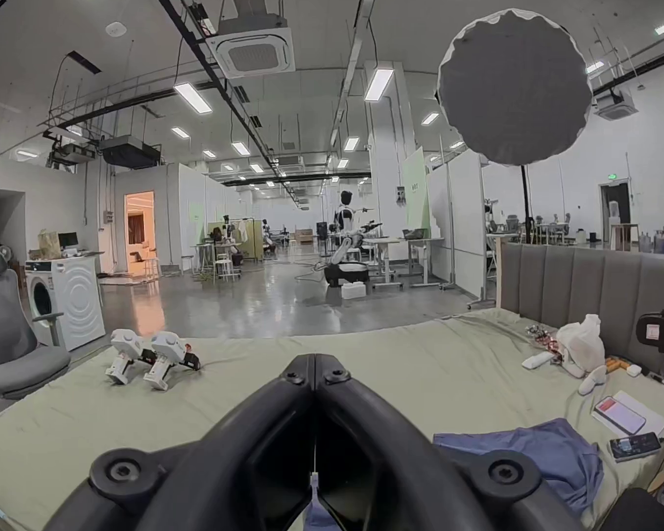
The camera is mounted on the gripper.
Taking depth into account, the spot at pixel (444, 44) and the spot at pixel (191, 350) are 7.0 metres apart.
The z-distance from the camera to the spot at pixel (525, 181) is 1.5 metres.
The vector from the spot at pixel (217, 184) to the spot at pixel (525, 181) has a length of 7.6 metres.
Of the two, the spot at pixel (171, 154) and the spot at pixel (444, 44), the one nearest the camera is the spot at pixel (444, 44).
